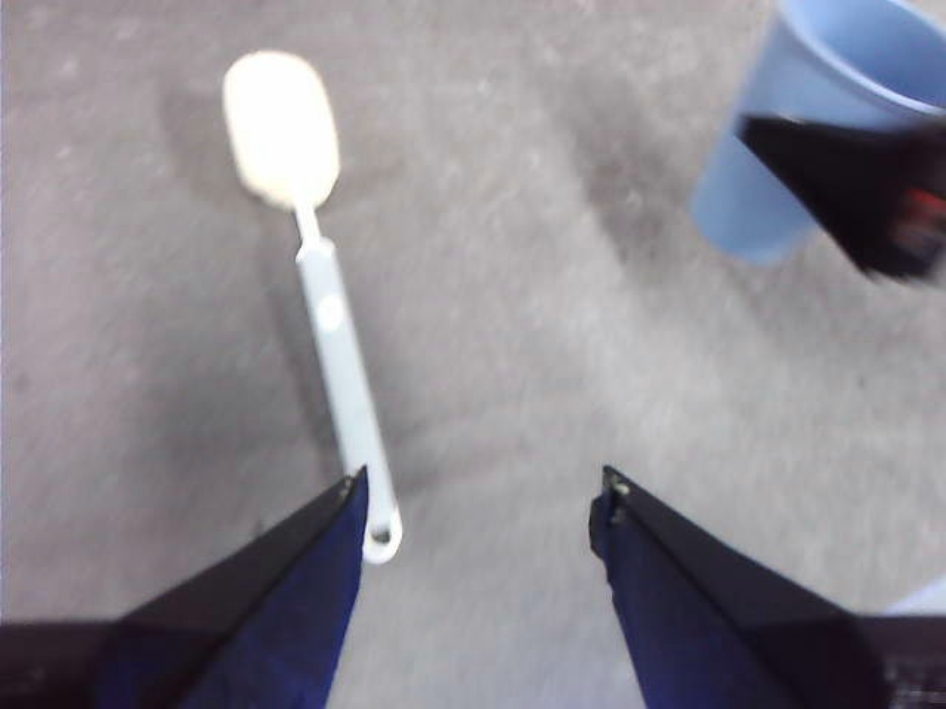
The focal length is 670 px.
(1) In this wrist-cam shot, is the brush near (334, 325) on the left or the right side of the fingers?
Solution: Compared with the jaws, the brush near (334, 325) is off to the left.
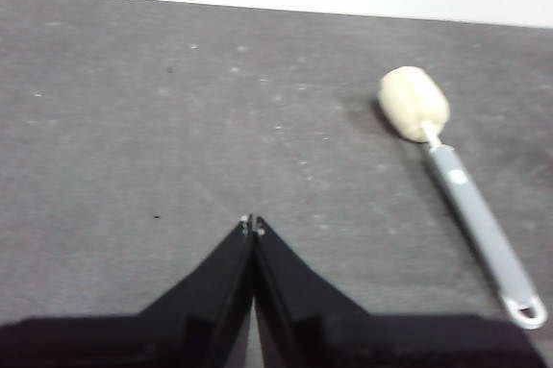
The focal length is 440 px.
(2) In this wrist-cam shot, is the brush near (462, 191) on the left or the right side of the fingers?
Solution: Compared with the jaws, the brush near (462, 191) is off to the right.
